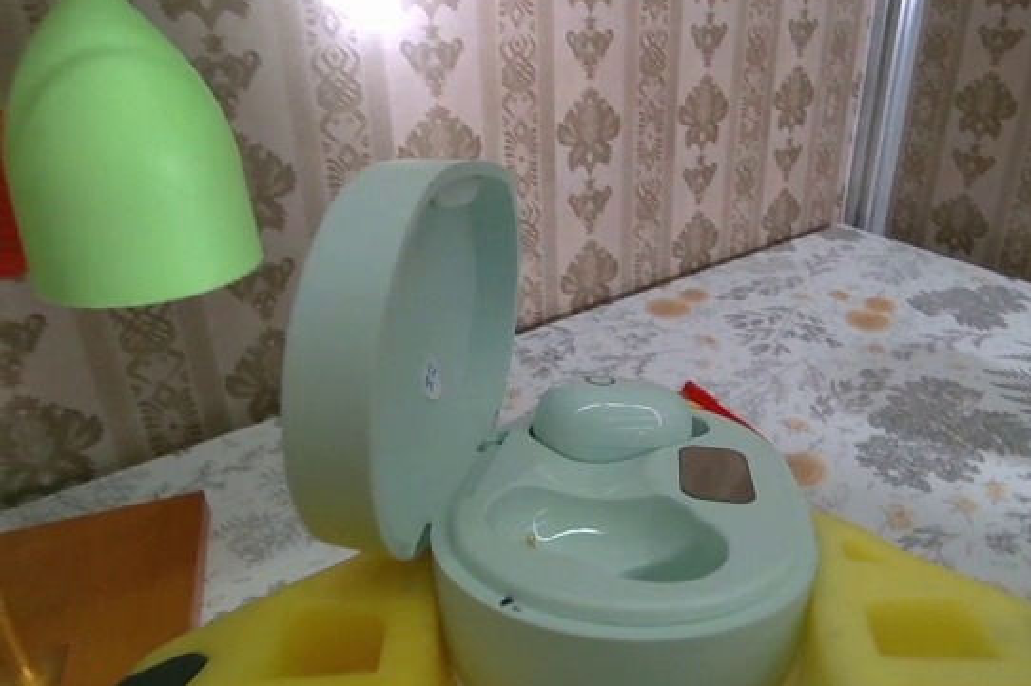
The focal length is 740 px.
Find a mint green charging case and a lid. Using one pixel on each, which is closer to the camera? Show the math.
Mint green charging case: pixel (622, 601), depth ≈ 6.0 cm
Lid: pixel (428, 246), depth ≈ 8.6 cm
Comparison: 6.0 < 8.6
Answer: mint green charging case
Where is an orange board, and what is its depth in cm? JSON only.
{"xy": [107, 586], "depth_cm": 35.7}
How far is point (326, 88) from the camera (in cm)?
48.5
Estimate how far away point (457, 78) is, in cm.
54.2
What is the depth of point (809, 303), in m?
0.704
